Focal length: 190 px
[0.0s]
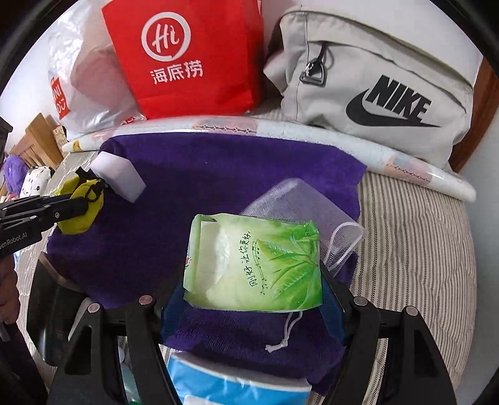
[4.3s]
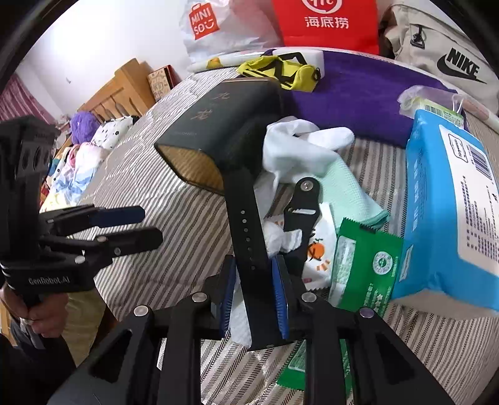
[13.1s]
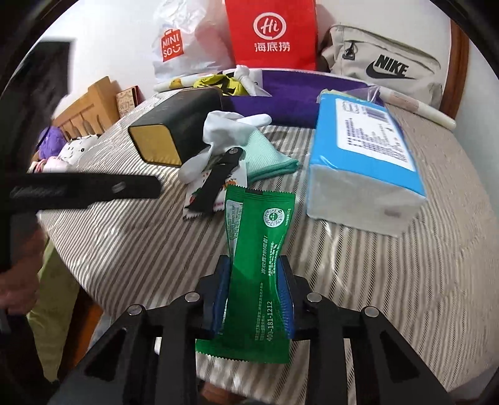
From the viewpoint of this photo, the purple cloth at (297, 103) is 22 cm away.
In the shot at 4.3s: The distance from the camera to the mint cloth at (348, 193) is 13 cm.
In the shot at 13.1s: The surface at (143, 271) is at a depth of 14 cm.
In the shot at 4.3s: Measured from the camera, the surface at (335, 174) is 14 cm away.
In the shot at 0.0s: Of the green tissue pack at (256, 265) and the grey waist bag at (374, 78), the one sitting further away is the grey waist bag.
